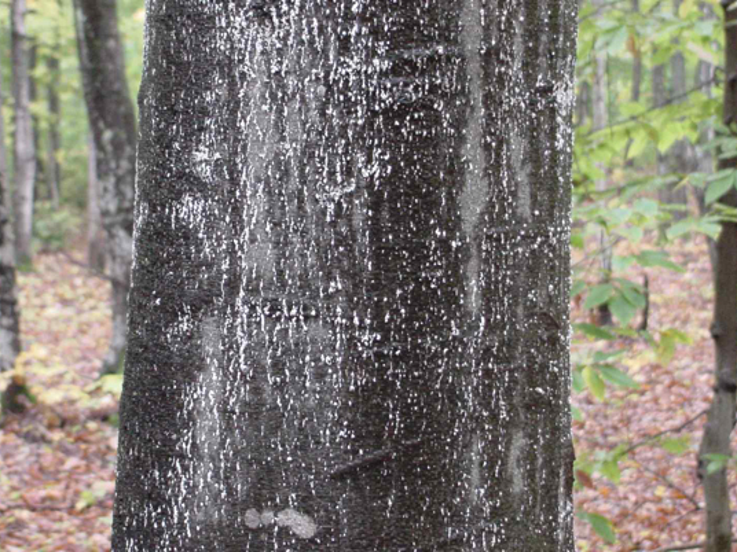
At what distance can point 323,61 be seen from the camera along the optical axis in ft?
3.11

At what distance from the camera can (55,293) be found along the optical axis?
1768cm

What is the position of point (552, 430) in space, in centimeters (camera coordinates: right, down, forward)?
(26, 22, 110)

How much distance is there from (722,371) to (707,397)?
6.42m

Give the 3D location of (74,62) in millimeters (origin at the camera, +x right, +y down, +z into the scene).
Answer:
(-8131, -5922, 21363)

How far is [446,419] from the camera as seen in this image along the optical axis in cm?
99

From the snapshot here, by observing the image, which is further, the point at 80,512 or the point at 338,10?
the point at 80,512

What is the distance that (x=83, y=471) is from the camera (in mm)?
7033

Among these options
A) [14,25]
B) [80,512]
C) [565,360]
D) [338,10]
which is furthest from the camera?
[14,25]

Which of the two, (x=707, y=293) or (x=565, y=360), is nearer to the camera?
(x=565, y=360)

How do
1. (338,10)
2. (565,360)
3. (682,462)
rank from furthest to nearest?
(682,462) → (565,360) → (338,10)

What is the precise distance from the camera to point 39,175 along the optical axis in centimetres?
3009

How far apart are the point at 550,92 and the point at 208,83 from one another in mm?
461

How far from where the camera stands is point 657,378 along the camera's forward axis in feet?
33.0

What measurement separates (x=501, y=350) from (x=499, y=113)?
1.02ft

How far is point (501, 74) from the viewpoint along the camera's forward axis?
1.00 m

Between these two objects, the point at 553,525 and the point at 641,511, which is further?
the point at 641,511

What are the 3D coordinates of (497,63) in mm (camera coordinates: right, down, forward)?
(166, -275, 1000)

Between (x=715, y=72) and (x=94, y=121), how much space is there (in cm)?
665

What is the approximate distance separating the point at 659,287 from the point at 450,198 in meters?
14.6

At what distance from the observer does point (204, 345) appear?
39.7 inches

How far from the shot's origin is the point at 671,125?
3.34 meters

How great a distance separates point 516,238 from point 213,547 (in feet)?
1.87
